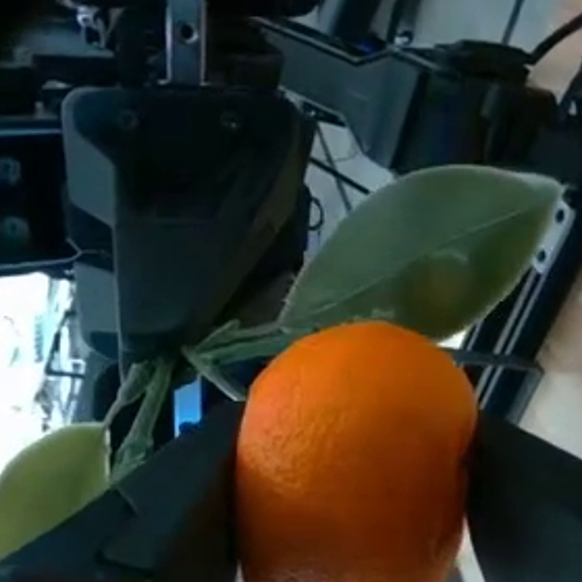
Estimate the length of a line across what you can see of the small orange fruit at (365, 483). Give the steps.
True size ≈ 3.1 cm
Edges: (234, 466), (463, 496)
Size in pixels = √((463 - 234)² + (496 - 466)²) = 231 px
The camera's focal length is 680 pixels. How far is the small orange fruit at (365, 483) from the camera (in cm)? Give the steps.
Depth = focal length × true size / size in pixels = 680 × 3.1 / 231 = 9.1 cm
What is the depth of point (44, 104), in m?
0.198
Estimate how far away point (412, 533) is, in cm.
8.5
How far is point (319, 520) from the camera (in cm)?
8.3
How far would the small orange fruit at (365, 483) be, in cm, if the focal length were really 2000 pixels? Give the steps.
Depth = focal length × true size / size in pixels = 2000 × 3.1 / 231 = 26.8 cm
